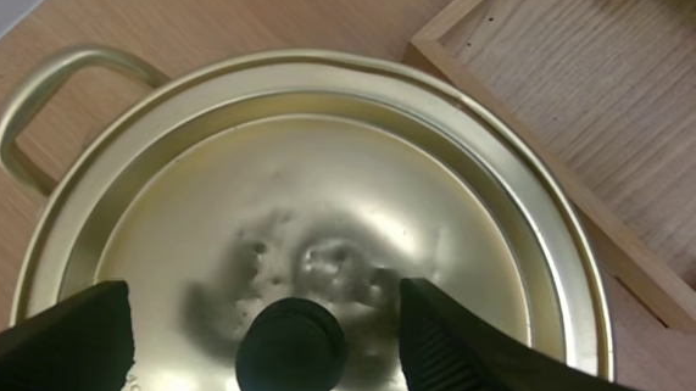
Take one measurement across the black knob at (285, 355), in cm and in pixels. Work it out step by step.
Real size ≈ 2.4 cm
Edges: (250, 327), (329, 390)
Apparent size = √((329 - 250)² + (390 - 327)²) = 101 px
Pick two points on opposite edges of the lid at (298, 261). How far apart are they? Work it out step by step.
Real size ≈ 16.2 cm
Edges: (24, 261), (594, 261)
Apparent size = 594 - 24 = 570 px
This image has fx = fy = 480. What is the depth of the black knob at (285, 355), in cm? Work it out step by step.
Depth = focal length × real size / apparent size = 480 × 2.4 / 101 = 11.4 cm
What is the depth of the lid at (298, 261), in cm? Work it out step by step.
Depth = focal length × real size / apparent size = 480 × 16.2 / 570 = 13.6 cm
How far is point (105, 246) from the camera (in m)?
0.142
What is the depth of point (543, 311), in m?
0.132
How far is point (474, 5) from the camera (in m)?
0.195
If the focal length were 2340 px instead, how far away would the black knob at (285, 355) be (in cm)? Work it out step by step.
Depth = focal length × real size / apparent size = 2340 × 2.4 / 101 = 55.6 cm
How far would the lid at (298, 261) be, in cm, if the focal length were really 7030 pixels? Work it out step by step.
Depth = focal length × real size / apparent size = 7030 × 16.2 / 570 = 199.8 cm
